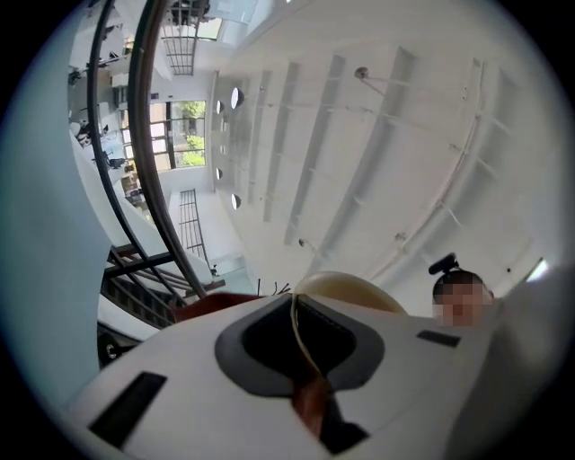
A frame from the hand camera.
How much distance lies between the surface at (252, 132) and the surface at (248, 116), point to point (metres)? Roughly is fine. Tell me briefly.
Just about 0.9 m.

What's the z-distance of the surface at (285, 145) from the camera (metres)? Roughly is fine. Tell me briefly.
Close to 3.9 m.

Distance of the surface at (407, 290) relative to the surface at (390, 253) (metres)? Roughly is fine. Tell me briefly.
I get 0.8 m.

